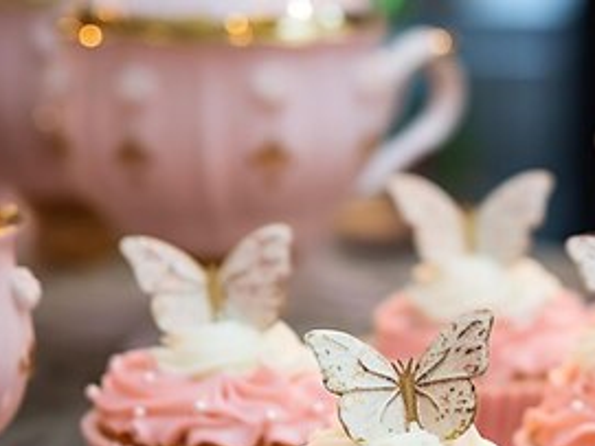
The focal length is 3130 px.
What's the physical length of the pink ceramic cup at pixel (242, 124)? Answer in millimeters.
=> About 128 mm.
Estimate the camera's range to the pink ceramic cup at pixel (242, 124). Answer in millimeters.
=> About 999 mm.
